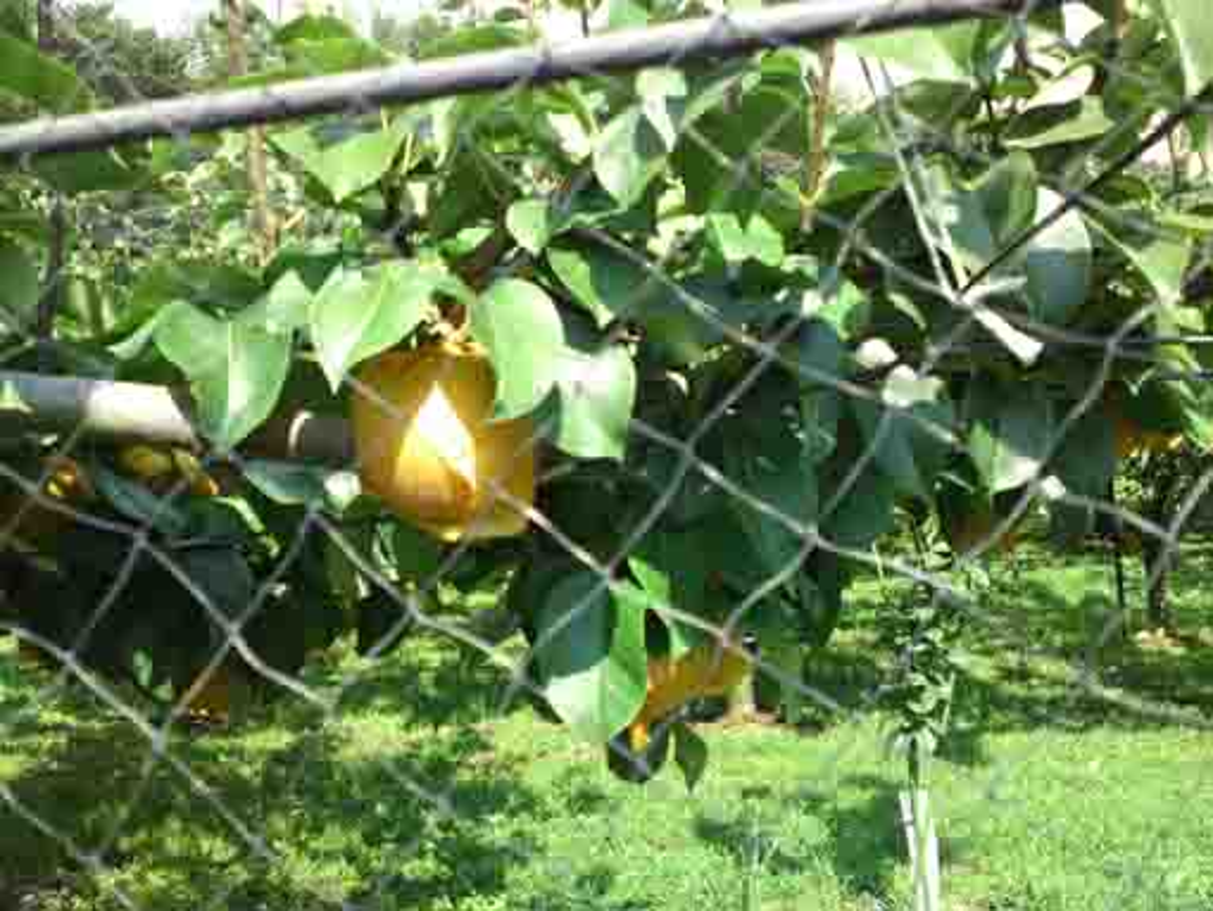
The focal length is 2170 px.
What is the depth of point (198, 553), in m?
1.328
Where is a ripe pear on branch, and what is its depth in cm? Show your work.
Location: (443, 443)
Edge pixels: (379, 357), (510, 533)
Size in the image = sqrt((510 - 379)**2 + (533 - 357)**2) = 219 px
True size ~ 11.2 cm
Distance = focal length * true size / size in the image = 2170 * 11.2 / 219 = 111.0 cm
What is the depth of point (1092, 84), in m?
1.163
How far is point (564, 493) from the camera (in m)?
1.190
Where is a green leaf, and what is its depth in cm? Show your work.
Location: (593, 657)
Edge pixels: (579, 574), (605, 740)
Size in the image = sqrt((605 - 579)**2 + (740 - 574)**2) = 168 px
True size ~ 8.9 cm
Distance = focal length * true size / size in the image = 2170 * 8.9 / 168 = 115.0 cm
